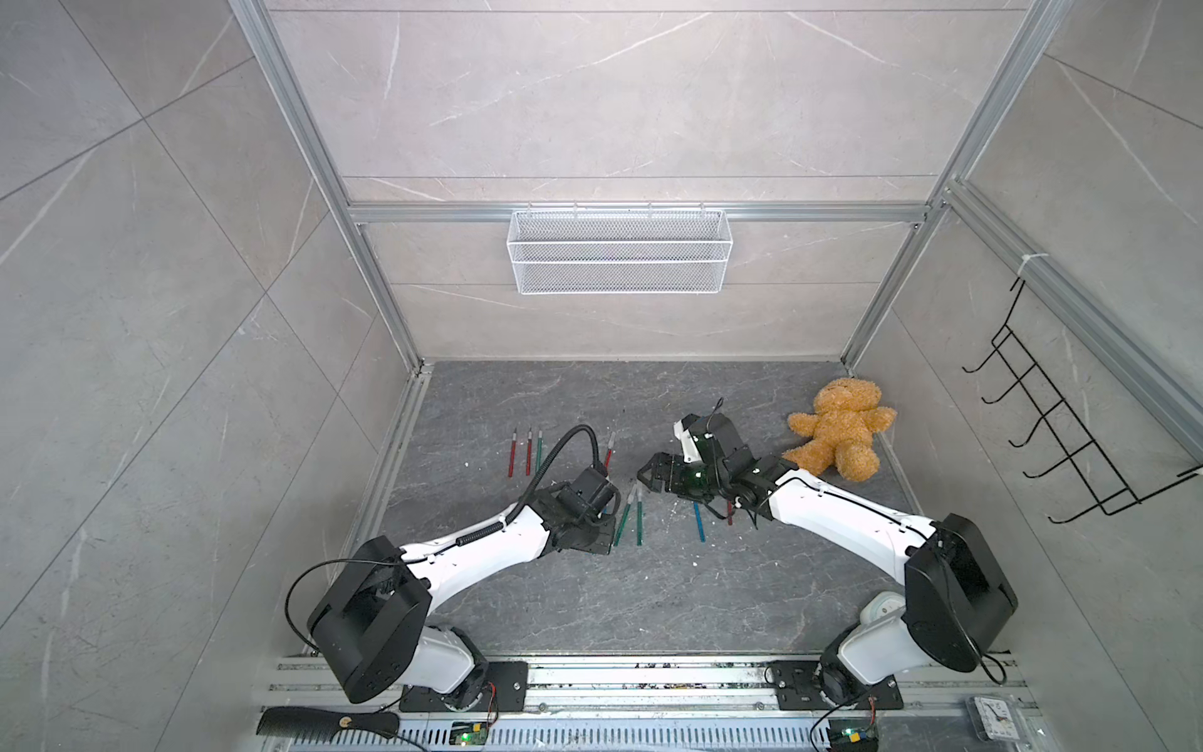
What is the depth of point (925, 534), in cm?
46.8
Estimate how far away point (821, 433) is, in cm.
101.9
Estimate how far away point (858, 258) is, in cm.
104.7
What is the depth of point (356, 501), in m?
1.016
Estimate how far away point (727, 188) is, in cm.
91.3
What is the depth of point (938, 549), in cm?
48.4
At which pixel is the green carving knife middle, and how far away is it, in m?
(621, 526), 0.935 m
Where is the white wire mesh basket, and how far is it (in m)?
(549, 259), 0.896 m
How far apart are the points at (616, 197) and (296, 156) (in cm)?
58.7
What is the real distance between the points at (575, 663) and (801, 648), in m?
0.392
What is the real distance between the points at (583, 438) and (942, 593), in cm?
48.9
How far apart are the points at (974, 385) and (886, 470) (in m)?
0.258
